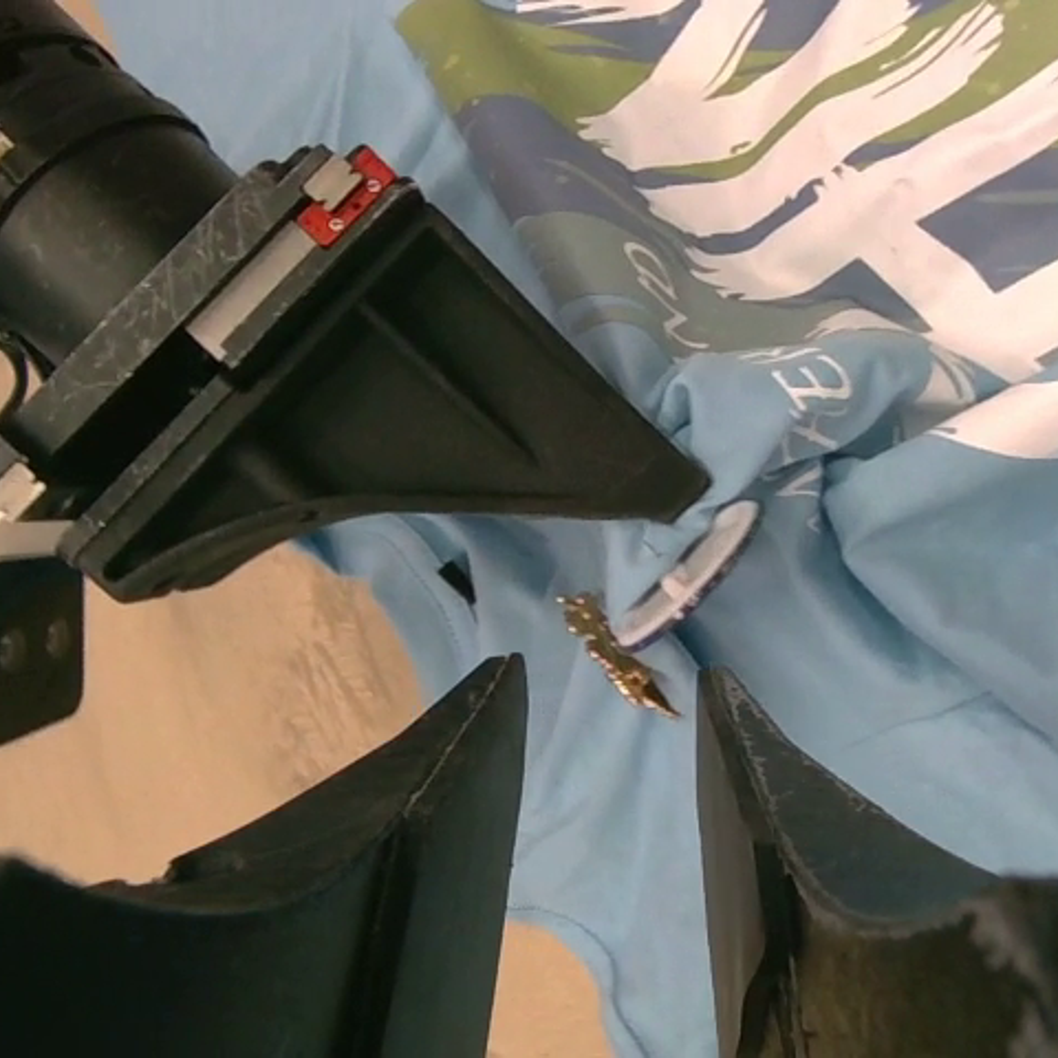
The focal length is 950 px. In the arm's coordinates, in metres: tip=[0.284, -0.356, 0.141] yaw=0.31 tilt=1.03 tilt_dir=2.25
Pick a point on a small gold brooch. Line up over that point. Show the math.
Small gold brooch: at (629, 677)
Spot straight below the gripper: (834, 663)
Gap right in the picture ~ -0.044 m
Gap up in the picture ~ -0.004 m
Picture right, in the arm's axes = (cos(yaw), sin(yaw)) = (cos(0.31), sin(0.31)) = (0.952, 0.305)
Picture up, in the arm's axes = (-sin(yaw), cos(yaw)) = (-0.305, 0.952)
Move = gap right * picture right + gap up * picture up = -0.044 * (0.952, 0.305) + (-0.004) * (-0.305, 0.952) = (-0.041, -0.017) m
Target = tip + move = (0.284, -0.356) + (-0.041, -0.017) = (0.243, -0.373) m
Distance to move = sqrt((-0.041)**2 + (-0.017)**2) = 0.044 m
Lined up before moving (within 0.02 m)? 0.044 >= 0.02, so no
